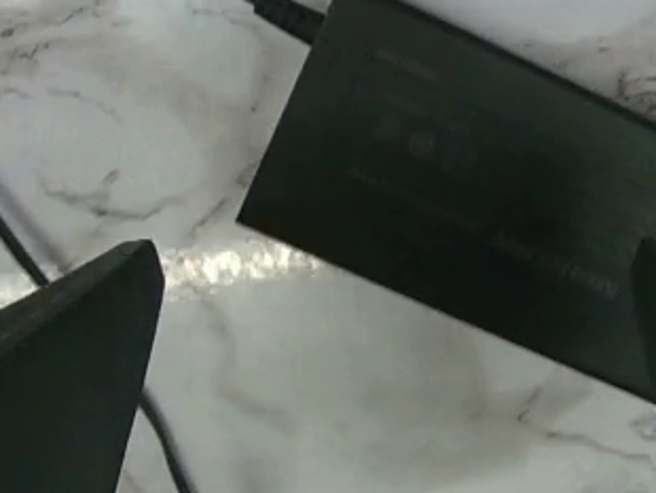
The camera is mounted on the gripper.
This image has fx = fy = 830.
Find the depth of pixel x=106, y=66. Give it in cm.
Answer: About 20.8cm from the camera.
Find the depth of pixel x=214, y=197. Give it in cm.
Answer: About 21.5cm from the camera.
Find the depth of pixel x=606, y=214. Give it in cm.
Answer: About 17.0cm from the camera.
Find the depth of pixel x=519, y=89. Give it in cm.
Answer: About 16.4cm from the camera.
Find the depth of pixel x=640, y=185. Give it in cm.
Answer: About 16.8cm from the camera.
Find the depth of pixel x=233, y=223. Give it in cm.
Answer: About 21.7cm from the camera.
